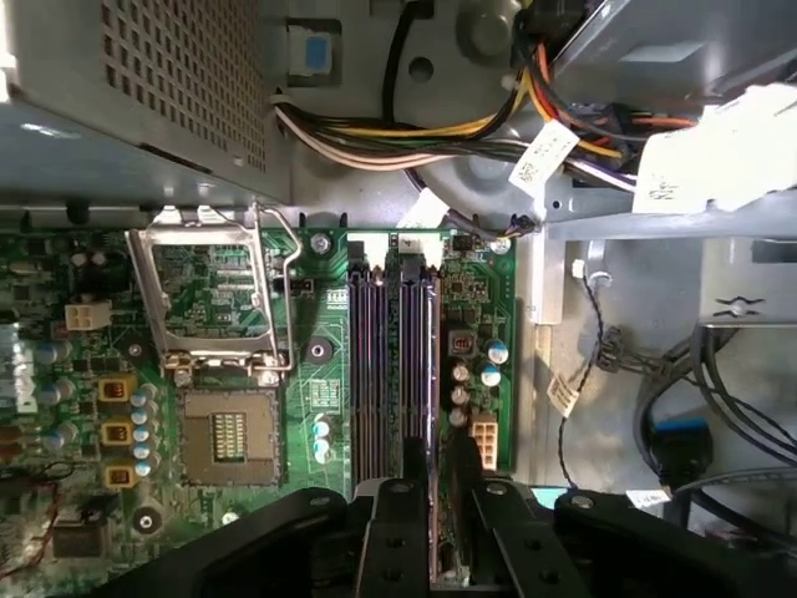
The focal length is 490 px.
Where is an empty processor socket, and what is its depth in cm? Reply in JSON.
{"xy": [224, 430], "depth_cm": 20.5}
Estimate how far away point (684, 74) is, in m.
0.15
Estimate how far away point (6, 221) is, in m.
0.20
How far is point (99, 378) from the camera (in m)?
0.20
